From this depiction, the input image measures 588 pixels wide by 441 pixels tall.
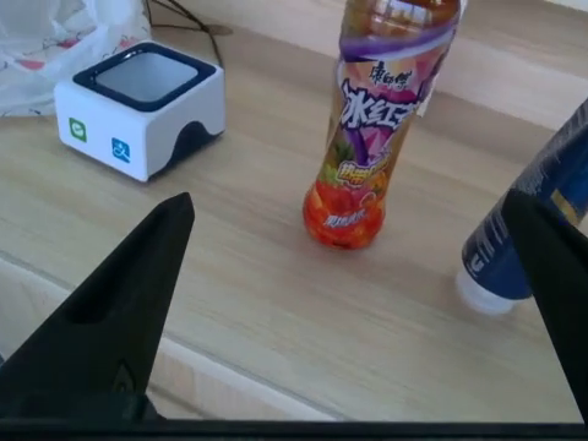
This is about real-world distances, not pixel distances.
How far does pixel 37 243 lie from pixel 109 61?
0.177m

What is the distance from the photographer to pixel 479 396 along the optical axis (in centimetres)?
24.5

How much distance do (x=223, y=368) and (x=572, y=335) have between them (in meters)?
0.201

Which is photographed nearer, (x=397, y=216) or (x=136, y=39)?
(x=397, y=216)

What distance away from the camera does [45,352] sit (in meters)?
0.070

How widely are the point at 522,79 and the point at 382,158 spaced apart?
36.7 centimetres

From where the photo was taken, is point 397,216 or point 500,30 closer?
point 397,216

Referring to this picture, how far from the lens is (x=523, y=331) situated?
28.2cm

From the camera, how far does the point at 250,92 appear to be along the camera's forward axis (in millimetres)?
500

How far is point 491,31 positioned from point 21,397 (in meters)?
0.569

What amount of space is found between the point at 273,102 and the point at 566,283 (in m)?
0.440

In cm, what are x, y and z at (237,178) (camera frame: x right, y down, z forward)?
(-5.2, -3.9, 37.4)

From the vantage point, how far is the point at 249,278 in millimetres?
295

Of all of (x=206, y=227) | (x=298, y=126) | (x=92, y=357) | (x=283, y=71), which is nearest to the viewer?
(x=92, y=357)

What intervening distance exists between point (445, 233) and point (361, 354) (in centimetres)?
15.1

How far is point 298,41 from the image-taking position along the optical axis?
63.0 cm

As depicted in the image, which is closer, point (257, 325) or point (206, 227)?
point (257, 325)

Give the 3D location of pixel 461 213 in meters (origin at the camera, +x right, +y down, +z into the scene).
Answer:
(0.161, -0.006, 0.374)

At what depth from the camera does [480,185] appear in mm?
409

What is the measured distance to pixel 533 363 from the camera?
0.866 feet

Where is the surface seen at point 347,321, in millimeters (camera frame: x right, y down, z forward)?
(37, 71, 277)

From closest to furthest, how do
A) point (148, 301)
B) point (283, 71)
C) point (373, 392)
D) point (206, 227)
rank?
point (148, 301)
point (373, 392)
point (206, 227)
point (283, 71)

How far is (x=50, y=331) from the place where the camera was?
2.92 inches
